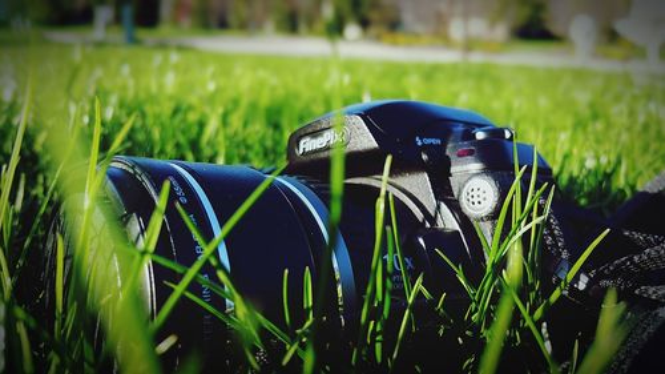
Input: the camera lens barrel how wide
Answer in a sentence.
Output: Side to side, the width of the camera lens barrel is about 0.075 m.
Input: How far does the camera sit from the camera body near (427, 173)? Answer in a sentence.
Output: The camera body near (427, 173) is at a depth of 0.278 m.
Input: Estimate depth: the camera lens barrel. Answer in a sentence.
Output: The depth at the camera lens barrel is 0.239 m.
